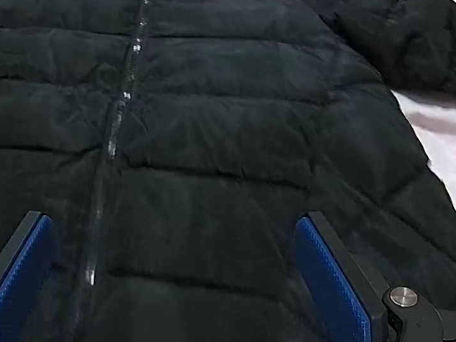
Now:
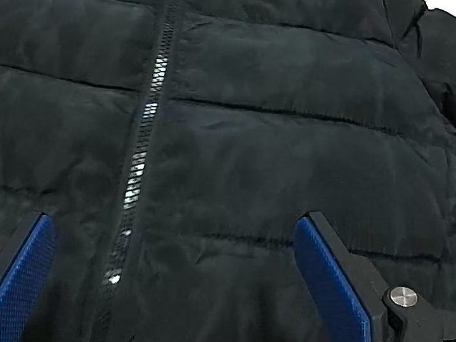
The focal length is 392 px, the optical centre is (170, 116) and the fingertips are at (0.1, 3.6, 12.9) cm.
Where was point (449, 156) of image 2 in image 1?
[336, 53]
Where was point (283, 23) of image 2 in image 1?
out of view
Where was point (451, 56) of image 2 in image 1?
out of view
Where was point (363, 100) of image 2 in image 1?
[274, 29]
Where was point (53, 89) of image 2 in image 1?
[80, 37]
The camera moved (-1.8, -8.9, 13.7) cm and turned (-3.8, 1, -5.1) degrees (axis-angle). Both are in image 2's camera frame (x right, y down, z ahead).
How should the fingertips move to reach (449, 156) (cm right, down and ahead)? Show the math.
Same point in image 1: (336, 53)
Lens distortion: too large to triangulate
Estimated depth ≈ 19.3 cm
Right of the camera ≈ 17.0 cm
Down from the camera ≈ 2.4 cm
From the fingertips = (right, down, depth) - fingertips = (17.0, 2.4, 19.3) - (0.1, 3.6, 12.9) = (16.9, -1.2, 6.4) cm
Between the fingers? no
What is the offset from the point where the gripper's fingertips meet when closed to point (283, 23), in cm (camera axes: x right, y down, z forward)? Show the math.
Same point in image 1: out of view, so can't triangulate
Estimated depth ≈ 25.4 cm
Right of the camera ≈ 7.8 cm
Down from the camera ≈ -6.4 cm
From the fingertips = (right, down, depth) - fingertips = (7.8, -6.4, 25.4) - (0.1, 3.6, 12.9) = (7.7, -10.0, 12.5) cm
Between the fingers? no
